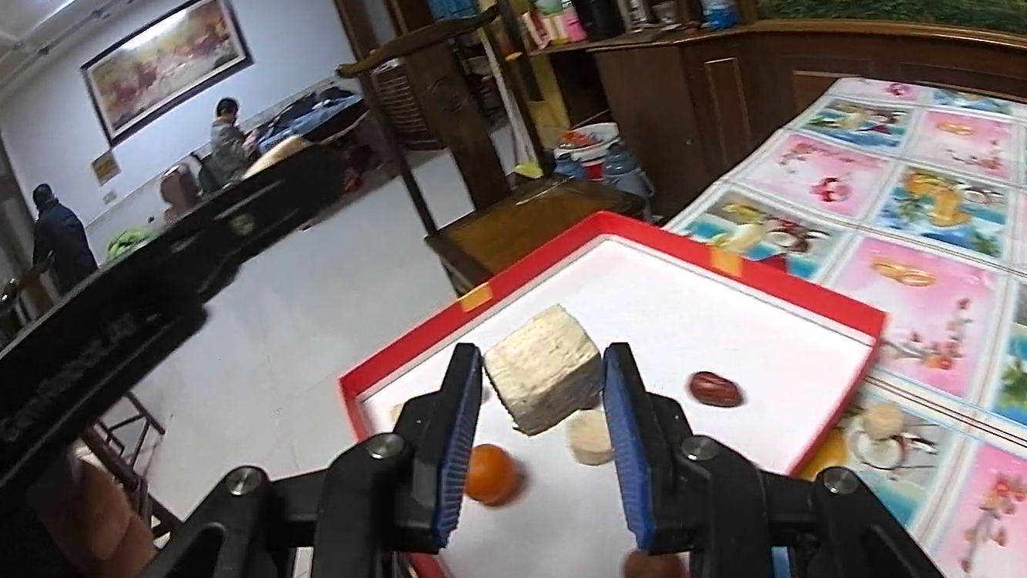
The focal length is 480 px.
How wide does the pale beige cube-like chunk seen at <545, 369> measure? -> 26 mm
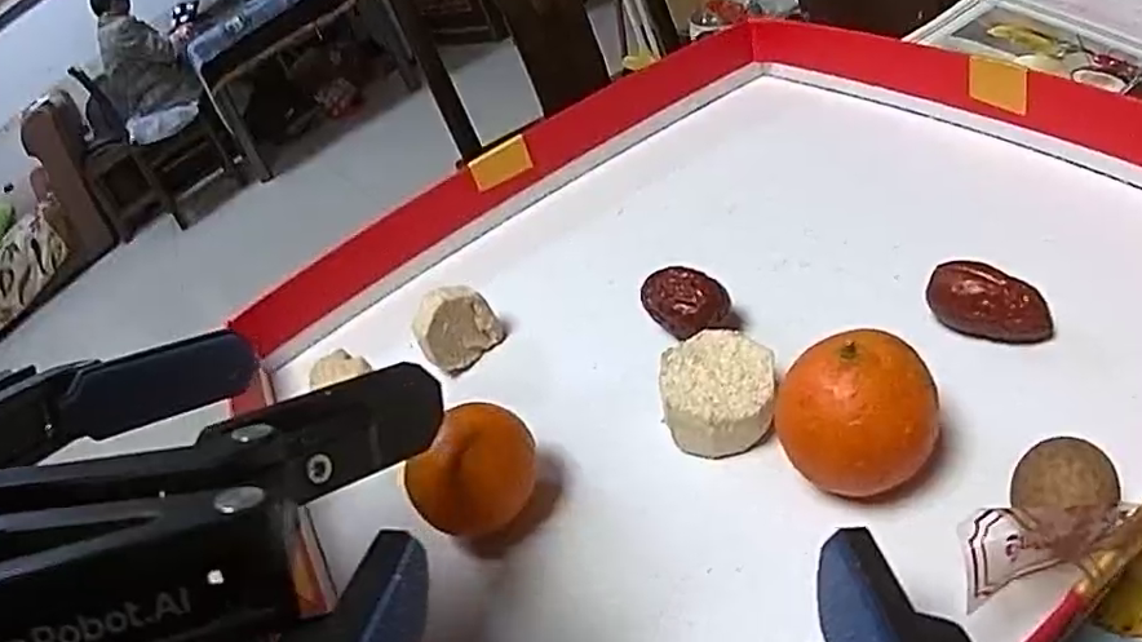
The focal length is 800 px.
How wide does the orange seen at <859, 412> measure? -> 33 mm
